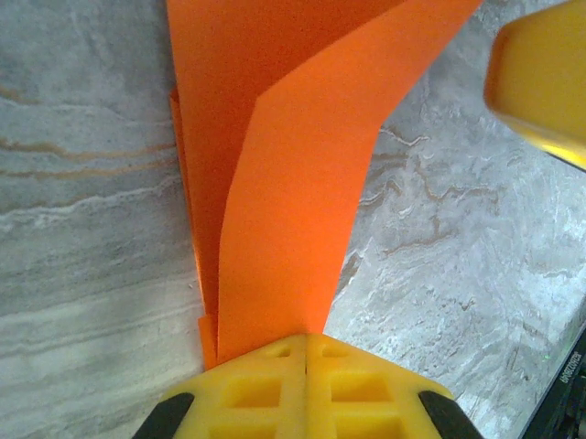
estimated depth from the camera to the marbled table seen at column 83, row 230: 5.8 centimetres
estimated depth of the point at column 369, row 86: 8.9 centimetres
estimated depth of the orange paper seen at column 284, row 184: 7.8 centimetres
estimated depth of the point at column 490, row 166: 15.3 centimetres
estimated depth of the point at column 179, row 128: 6.5 centimetres
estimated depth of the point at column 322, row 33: 7.6 centimetres
